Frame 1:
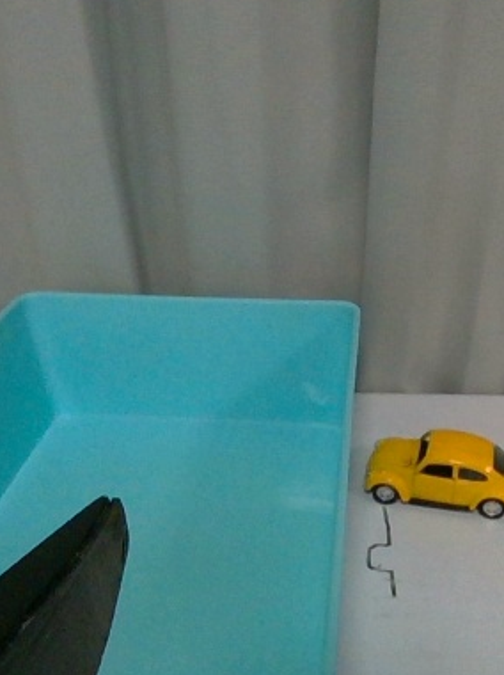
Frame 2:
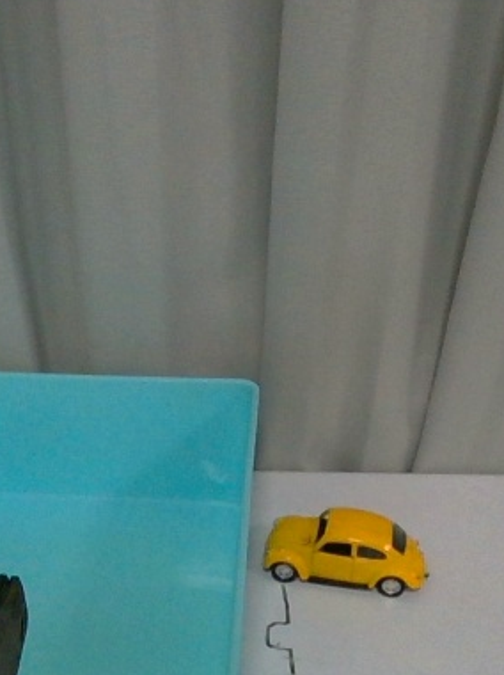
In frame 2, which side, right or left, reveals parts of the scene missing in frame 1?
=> right
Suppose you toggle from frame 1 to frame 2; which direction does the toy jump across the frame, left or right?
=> left
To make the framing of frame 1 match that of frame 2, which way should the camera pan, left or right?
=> right
